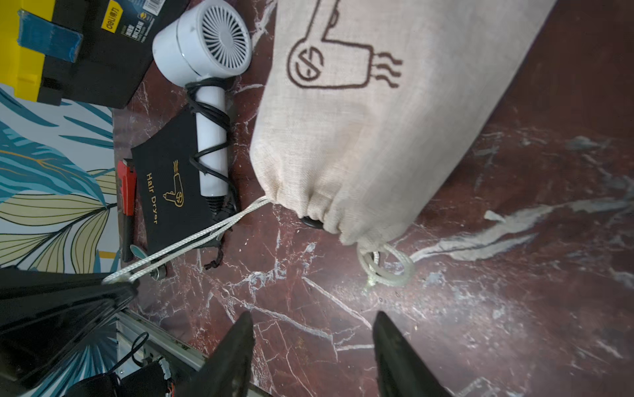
Input: Relative to my fingertips, how far to the side is the flat black pouch at (167, 192)? Answer in cm. Use a full sentence.
Output: The side-to-side move that centers the gripper on the flat black pouch at (167, 192) is 25.6 centimetres left.
Input: The flat black pouch at (167, 192): still ahead of the fingertips after they advance 56 centimetres in the direction they face? Yes or no?
Output: No
